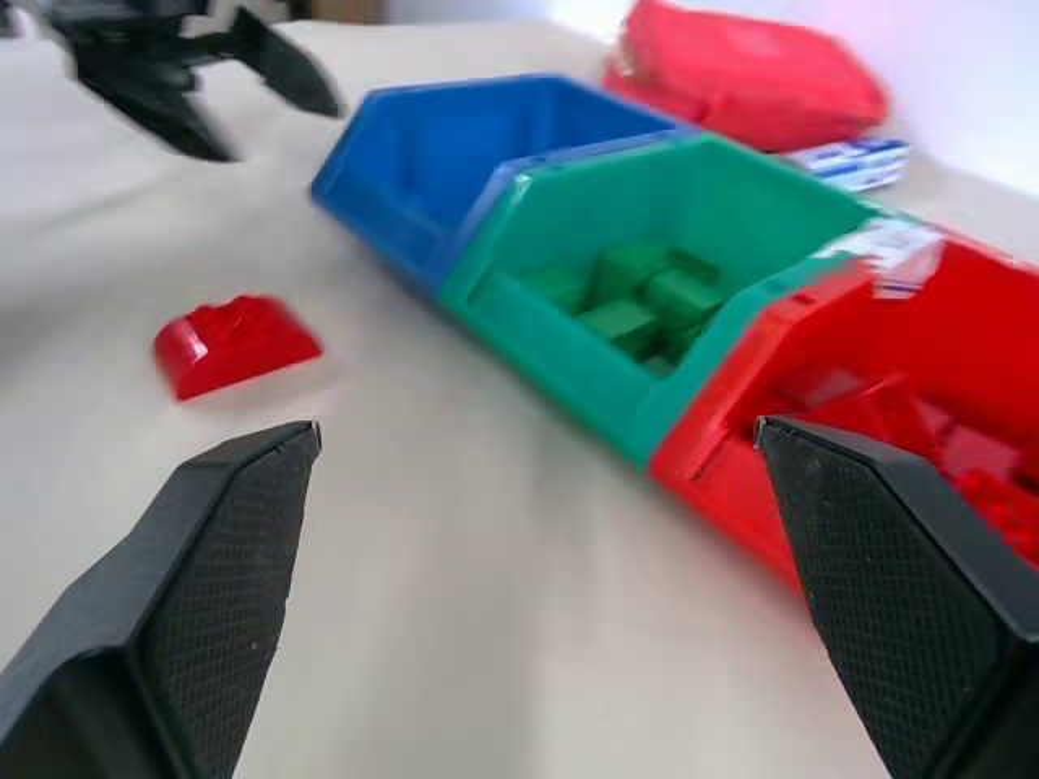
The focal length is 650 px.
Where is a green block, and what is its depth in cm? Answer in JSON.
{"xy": [622, 323], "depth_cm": 26.5}
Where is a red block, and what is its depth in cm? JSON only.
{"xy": [215, 348], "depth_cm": 24.7}
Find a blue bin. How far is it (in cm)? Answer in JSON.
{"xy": [427, 158], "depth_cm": 36.0}
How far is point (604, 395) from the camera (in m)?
0.23
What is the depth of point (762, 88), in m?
0.53
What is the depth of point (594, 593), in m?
0.20
